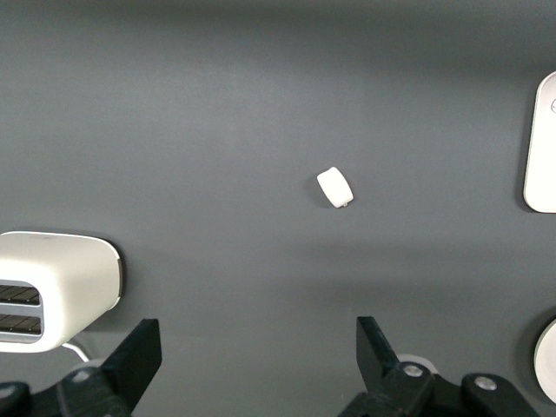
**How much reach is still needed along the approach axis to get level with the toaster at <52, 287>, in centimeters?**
About 25.6 cm along the axis.

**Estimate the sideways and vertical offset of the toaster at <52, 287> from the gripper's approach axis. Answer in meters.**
It's 0.281 m left and 0.056 m down in the gripper's frame.

